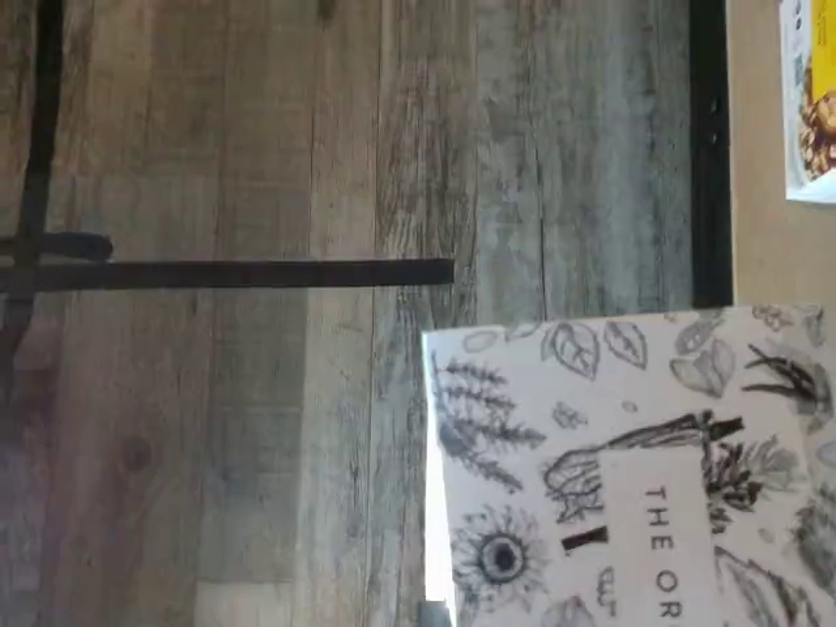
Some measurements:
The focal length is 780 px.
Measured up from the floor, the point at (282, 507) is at 0.0 inches.
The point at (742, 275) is 2.9 inches above the floor.
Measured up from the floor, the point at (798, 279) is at 2.9 inches.
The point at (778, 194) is 2.9 inches above the floor.
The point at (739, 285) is 2.9 inches above the floor.
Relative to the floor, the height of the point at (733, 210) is 2.8 inches.
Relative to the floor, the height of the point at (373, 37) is 0.0 inches.
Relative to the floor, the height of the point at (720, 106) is 2.2 inches.
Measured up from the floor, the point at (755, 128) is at 2.9 inches.
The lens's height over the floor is 21.4 inches.
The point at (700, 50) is 0.6 inches above the floor.
